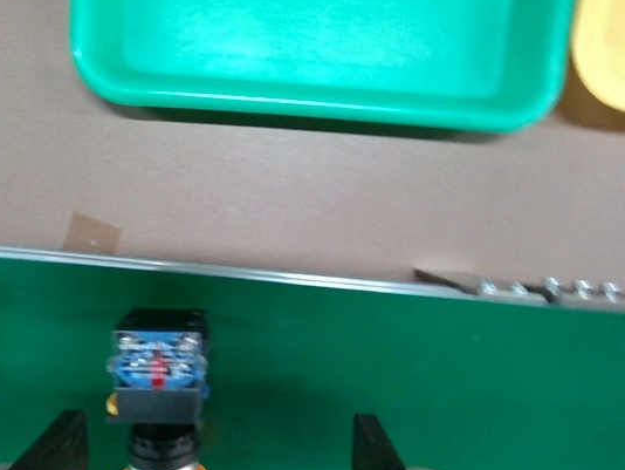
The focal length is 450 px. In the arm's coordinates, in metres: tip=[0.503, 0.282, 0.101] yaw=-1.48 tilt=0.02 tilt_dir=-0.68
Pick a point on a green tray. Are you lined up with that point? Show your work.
Green tray: at (450, 52)
Where the gripper would land: (226, 385)
Error right in the picture ~ 0.125 m
Error up in the picture ~ 0.165 m
Picture right, in the arm's axes = (cos(yaw), sin(yaw)) = (cos(-1.48), sin(-1.48)) = (0.091, -0.996)
Picture up, in the arm's axes = (-sin(yaw), cos(yaw)) = (0.996, 0.091)
Move = error right * picture right + error up * picture up = 0.125 * (0.091, -0.996) + 0.165 * (0.996, 0.091) = (0.176, -0.109) m
Target = tip + move = (0.503, 0.282) + (0.176, -0.109) = (0.679, 0.173) m
Length of the move = sqrt(0.176**2 + (-0.109)**2) = 0.207 m
Lined up (within 0.02 m)? 0.207 >= 0.02, so no
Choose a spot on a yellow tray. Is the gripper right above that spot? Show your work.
Yellow tray: at (599, 18)
Where the gripper would land: (226, 385)
Error right in the picture ~ 0.187 m
Error up in the picture ~ 0.172 m
Picture right, in the arm's axes = (cos(yaw), sin(yaw)) = (cos(-1.48), sin(-1.48)) = (0.091, -0.996)
Picture up, in the arm's axes = (-sin(yaw), cos(yaw)) = (0.996, 0.091)
Move = error right * picture right + error up * picture up = 0.187 * (0.091, -0.996) + 0.172 * (0.996, 0.091) = (0.188, -0.171) m
Target = tip + move = (0.503, 0.282) + (0.188, -0.171) = (0.691, 0.111) m
Length of the move = sqrt(0.188**2 + (-0.171)**2) = 0.254 m
Lined up (within 0.02 m)? 0.254 >= 0.02, so no
